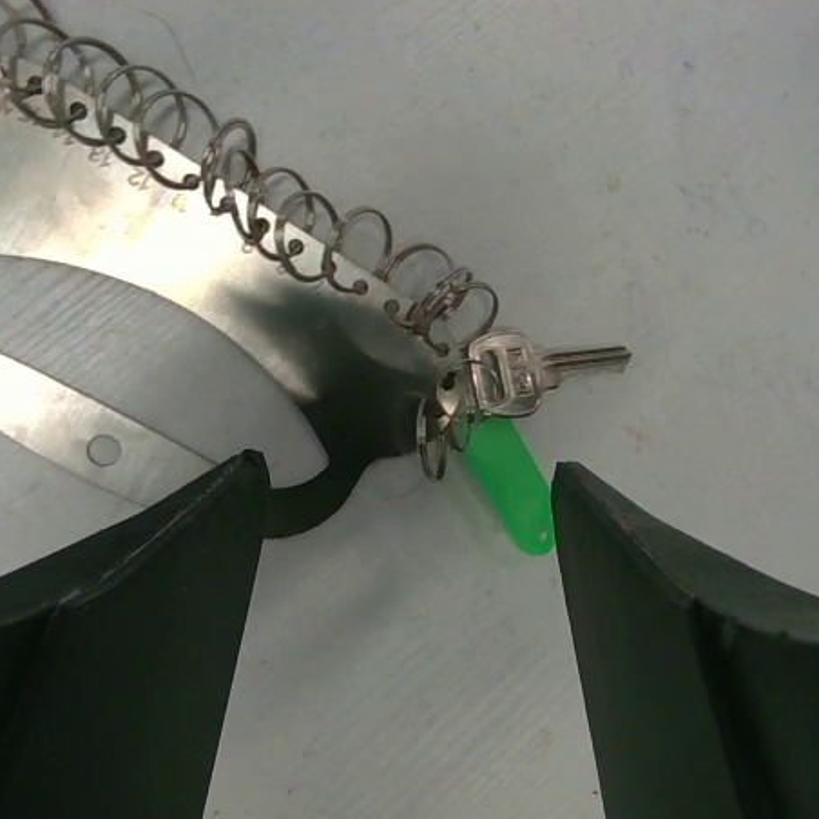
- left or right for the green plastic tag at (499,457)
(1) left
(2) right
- 2
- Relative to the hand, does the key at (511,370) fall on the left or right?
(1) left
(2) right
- 2
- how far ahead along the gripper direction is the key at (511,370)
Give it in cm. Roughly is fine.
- 6 centimeters
